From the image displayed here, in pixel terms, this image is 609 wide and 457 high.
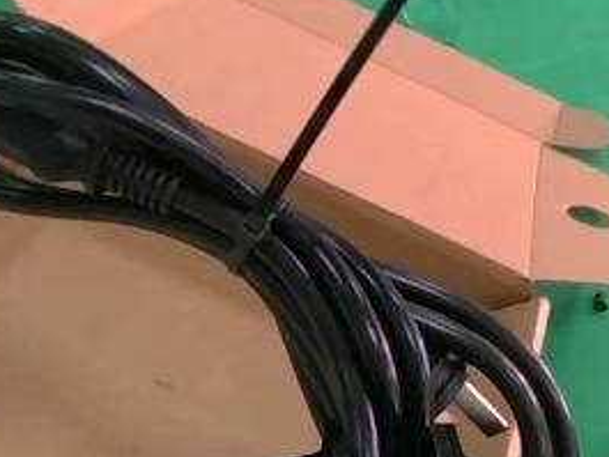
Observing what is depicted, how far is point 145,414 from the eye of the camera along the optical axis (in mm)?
360

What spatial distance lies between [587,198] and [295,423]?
0.674 feet

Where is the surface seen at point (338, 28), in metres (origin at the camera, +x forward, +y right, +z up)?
(0.553, 0.022, 0.125)

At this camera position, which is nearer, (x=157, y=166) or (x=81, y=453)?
(x=157, y=166)

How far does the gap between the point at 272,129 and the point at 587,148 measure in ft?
0.715

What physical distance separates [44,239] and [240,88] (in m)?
0.118

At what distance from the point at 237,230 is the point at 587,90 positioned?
0.484 meters

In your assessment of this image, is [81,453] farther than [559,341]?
No

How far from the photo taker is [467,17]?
23.81 inches

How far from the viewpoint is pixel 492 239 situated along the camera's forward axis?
0.405 m

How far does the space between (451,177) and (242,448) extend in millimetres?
168

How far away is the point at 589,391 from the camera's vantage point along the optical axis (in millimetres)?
424

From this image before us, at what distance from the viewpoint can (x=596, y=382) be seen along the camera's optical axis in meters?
0.428

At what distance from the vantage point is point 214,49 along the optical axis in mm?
468

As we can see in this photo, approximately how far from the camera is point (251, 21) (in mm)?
519

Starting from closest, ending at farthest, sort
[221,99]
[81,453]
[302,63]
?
1. [81,453]
2. [221,99]
3. [302,63]

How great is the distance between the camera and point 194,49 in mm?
459

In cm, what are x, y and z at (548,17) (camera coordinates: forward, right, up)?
(63.2, 17.6, 15.3)

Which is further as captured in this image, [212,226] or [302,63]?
[302,63]

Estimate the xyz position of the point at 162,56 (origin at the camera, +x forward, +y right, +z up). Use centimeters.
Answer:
(43.9, -7.0, 8.5)

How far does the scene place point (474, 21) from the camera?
23.83 inches

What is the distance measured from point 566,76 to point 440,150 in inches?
6.70

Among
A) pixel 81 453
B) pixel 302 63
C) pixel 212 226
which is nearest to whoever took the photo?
pixel 212 226
